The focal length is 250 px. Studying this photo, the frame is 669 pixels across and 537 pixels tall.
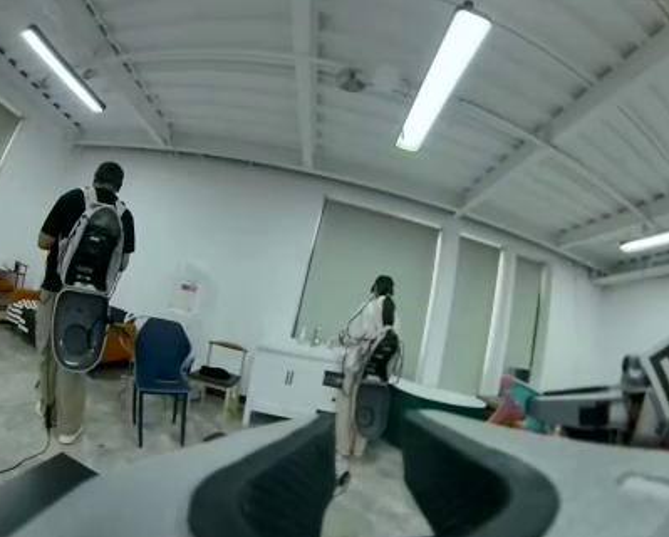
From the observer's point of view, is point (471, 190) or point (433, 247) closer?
point (471, 190)

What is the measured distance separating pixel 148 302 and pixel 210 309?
0.752 metres

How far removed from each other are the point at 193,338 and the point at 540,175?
3.860 metres

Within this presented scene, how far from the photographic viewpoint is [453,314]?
2.817 m

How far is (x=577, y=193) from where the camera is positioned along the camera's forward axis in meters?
1.946

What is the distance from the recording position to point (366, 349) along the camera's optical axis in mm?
1858

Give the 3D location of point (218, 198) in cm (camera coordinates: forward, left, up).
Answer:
(280.8, 134.3, 81.5)

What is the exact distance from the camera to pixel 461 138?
1946 mm

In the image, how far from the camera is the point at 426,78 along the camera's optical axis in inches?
48.68

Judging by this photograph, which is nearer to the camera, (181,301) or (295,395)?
(295,395)

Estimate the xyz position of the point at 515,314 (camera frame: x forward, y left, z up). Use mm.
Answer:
(2879, -2437, -596)

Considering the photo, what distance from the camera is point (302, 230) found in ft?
9.352

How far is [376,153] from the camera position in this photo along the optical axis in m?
2.491

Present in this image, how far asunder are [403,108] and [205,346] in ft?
9.508

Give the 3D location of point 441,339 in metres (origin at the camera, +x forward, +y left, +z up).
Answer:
(2.641, -1.217, -0.807)

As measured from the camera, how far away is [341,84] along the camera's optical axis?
4.561 ft

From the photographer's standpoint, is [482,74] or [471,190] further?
[471,190]

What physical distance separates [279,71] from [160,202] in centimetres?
205.1

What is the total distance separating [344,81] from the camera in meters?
1.370

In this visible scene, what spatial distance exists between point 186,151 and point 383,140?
224.1 centimetres

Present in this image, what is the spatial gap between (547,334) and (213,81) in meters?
4.797

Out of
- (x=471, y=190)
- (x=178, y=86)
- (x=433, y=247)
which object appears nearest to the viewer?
(x=178, y=86)

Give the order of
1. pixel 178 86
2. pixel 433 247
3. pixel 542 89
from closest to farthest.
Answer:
pixel 542 89, pixel 178 86, pixel 433 247
